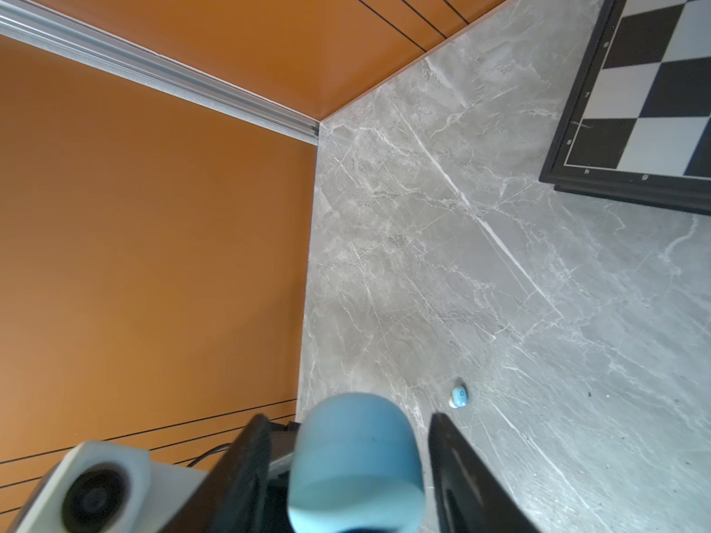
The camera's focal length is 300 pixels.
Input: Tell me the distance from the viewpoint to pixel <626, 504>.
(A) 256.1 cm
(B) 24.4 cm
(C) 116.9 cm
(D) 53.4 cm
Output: B
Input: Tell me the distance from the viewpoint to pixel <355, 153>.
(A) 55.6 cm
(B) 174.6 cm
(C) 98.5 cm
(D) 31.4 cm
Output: A
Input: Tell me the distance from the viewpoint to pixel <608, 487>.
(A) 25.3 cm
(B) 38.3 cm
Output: A
